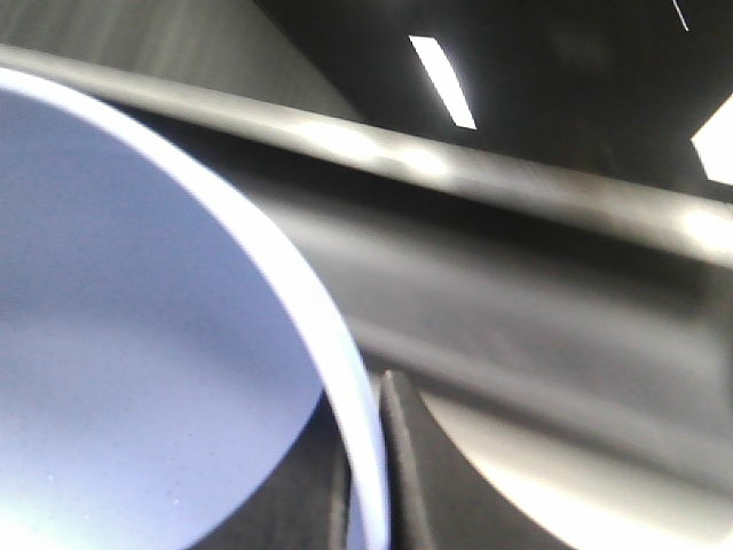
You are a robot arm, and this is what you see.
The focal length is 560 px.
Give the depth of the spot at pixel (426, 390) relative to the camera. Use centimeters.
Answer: ~31.6 centimetres
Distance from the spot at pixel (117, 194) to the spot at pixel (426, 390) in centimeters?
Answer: ~22.3 centimetres
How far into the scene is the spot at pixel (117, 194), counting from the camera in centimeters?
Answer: ~13.1 centimetres
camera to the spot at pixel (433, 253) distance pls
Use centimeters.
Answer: ~35.6 centimetres
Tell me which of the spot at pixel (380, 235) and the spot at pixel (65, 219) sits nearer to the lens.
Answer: the spot at pixel (65, 219)
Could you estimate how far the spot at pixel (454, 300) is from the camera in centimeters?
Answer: ~33.8 centimetres
